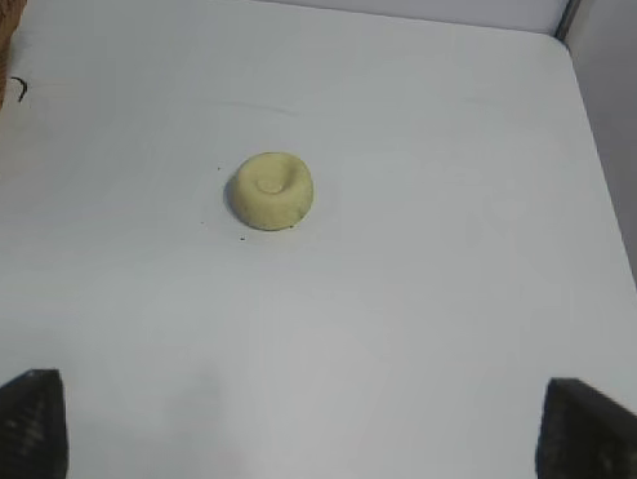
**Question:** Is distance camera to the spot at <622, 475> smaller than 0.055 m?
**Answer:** No.

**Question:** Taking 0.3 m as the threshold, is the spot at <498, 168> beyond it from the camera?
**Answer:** Yes.

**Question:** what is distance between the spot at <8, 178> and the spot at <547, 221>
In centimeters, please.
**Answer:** 42.4 cm.

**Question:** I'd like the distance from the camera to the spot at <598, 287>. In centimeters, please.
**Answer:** 48.8 cm.

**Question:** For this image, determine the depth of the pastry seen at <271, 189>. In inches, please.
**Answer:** 19.2 in.

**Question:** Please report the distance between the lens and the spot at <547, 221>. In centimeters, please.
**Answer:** 53.2 cm.

